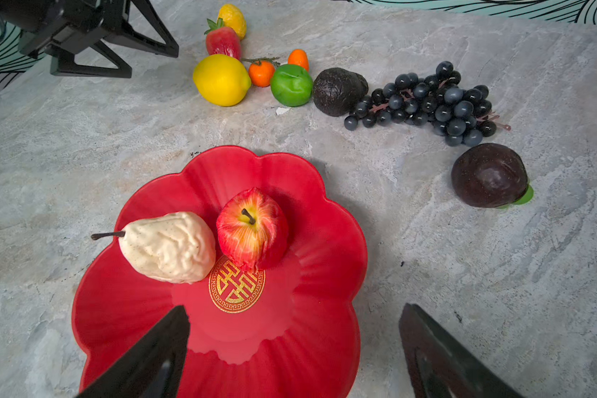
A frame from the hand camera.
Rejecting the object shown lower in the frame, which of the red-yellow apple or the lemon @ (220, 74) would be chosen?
the lemon
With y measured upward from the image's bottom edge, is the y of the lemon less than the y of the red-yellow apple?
no
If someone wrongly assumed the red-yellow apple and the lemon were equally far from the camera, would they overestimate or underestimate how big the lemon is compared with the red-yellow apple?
underestimate
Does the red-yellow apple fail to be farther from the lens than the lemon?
yes
